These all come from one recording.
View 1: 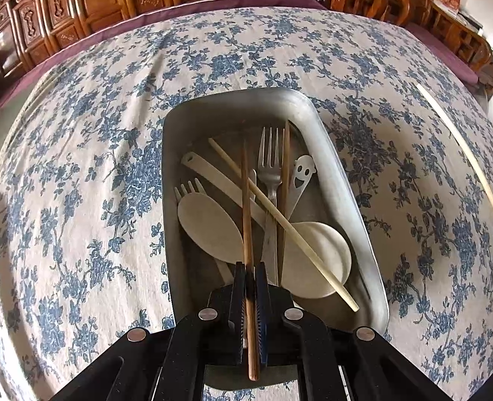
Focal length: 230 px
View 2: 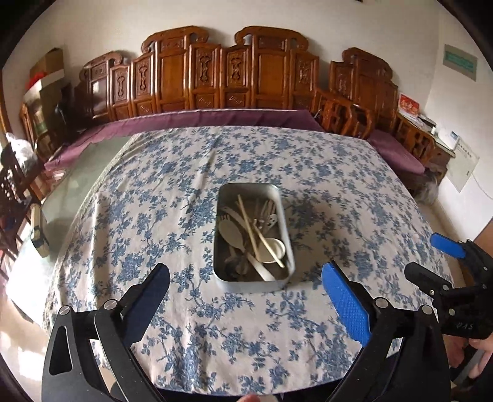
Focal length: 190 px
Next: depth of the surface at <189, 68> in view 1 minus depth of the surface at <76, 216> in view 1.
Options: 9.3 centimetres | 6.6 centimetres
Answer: 9.3 centimetres
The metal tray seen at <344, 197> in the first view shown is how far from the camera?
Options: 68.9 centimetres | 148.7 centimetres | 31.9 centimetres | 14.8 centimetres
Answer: 14.8 centimetres
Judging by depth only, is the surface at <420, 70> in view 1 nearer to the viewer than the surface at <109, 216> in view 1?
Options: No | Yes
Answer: No
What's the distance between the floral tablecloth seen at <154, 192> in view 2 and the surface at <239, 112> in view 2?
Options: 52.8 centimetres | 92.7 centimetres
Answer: 92.7 centimetres
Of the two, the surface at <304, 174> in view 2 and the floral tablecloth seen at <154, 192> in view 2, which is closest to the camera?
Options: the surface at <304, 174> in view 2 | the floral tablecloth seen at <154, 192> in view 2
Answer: the floral tablecloth seen at <154, 192> in view 2
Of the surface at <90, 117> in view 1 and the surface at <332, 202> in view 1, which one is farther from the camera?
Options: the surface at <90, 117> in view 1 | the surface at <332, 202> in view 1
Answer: the surface at <90, 117> in view 1
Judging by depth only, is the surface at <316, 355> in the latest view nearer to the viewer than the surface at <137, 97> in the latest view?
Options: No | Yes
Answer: Yes
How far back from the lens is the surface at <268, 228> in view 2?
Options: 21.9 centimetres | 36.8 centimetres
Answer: 36.8 centimetres
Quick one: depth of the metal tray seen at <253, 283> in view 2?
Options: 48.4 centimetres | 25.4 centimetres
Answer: 25.4 centimetres
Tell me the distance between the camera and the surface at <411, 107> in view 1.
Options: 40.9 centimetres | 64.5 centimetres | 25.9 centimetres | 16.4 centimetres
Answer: 25.9 centimetres
